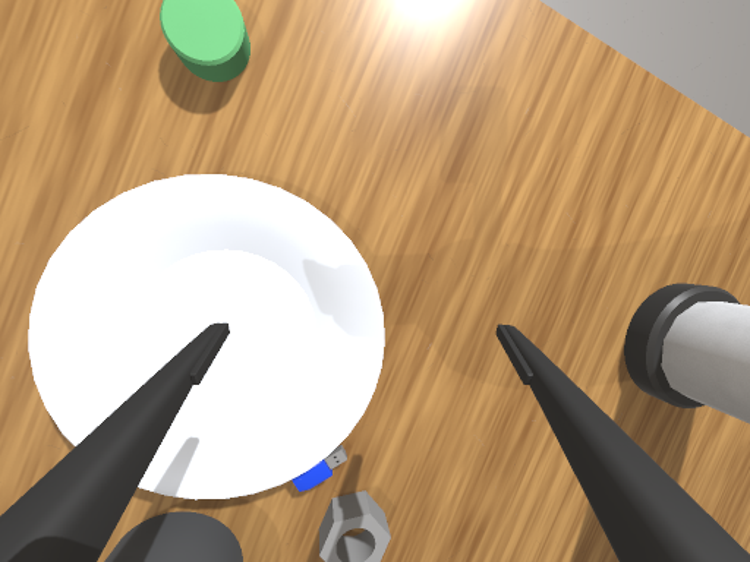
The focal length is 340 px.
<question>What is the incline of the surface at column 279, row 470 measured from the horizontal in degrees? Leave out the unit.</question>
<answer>19</answer>
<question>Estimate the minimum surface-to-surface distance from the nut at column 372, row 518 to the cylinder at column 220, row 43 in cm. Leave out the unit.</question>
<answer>26</answer>
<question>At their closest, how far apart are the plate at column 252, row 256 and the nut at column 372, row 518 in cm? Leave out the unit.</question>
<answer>4</answer>
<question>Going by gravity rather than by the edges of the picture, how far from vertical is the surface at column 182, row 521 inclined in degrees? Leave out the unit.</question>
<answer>3</answer>
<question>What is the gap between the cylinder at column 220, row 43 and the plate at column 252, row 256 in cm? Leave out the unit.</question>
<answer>5</answer>
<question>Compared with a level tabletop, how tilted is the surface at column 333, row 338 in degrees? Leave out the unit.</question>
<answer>24</answer>
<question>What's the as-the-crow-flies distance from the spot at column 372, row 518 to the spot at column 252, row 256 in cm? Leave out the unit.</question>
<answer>17</answer>
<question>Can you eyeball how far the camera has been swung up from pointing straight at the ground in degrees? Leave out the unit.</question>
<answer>12</answer>
